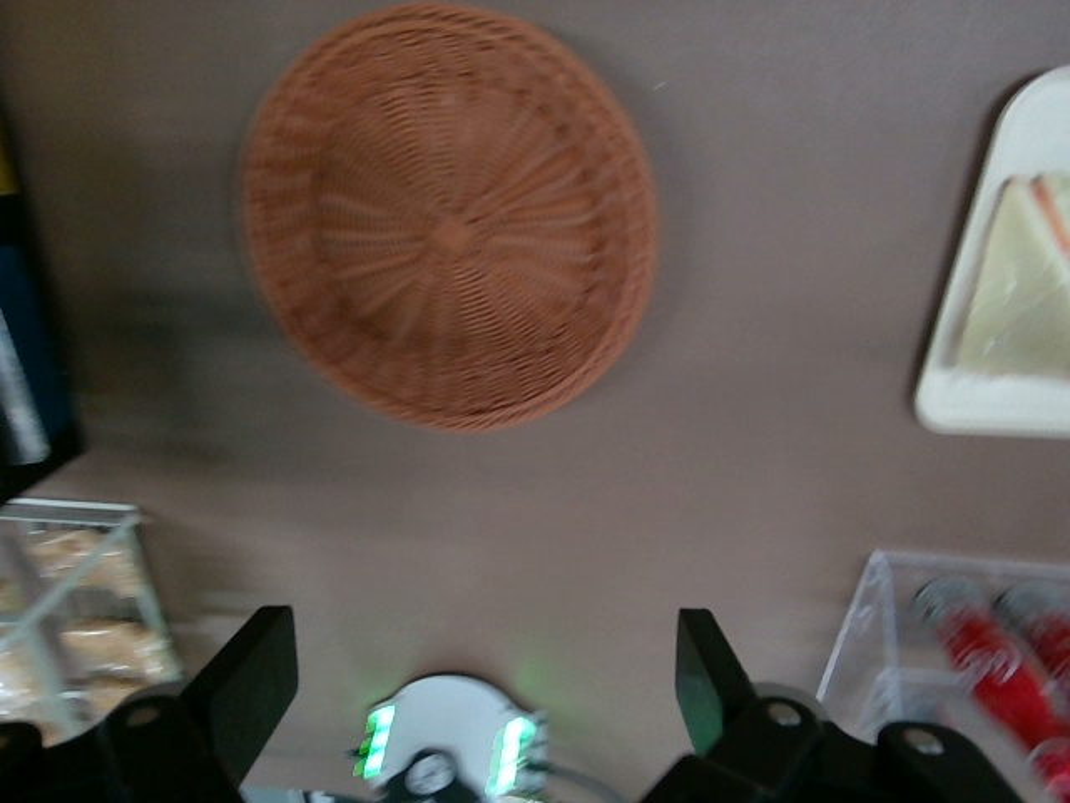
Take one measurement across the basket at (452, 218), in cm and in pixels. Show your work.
True span ≈ 28.9 cm
Opposite edges: (244, 217), (654, 217)
Span in pixels = 654 − 244 = 410 px
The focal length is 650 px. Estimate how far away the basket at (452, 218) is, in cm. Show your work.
Depth = focal length × true span ÷ span in pixels = 650 × 28.9 ÷ 410 = 45.8 cm
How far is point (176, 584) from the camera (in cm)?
70.6
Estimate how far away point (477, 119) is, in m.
0.452
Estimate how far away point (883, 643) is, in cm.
66.3
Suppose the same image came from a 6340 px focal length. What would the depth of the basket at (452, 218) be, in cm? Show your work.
Depth = focal length × true span ÷ span in pixels = 6340 × 28.9 ÷ 410 = 446.9 cm
